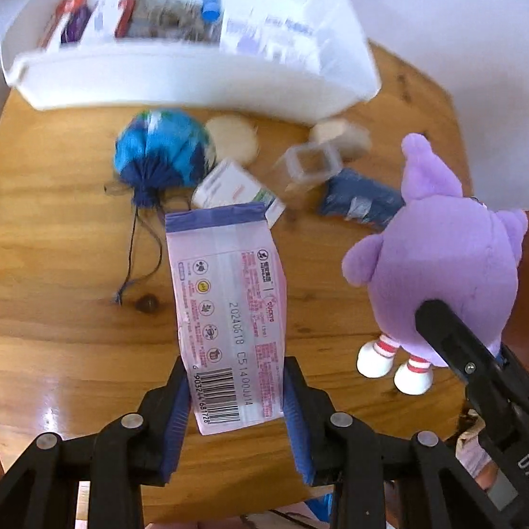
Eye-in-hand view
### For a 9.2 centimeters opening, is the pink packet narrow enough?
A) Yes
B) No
A

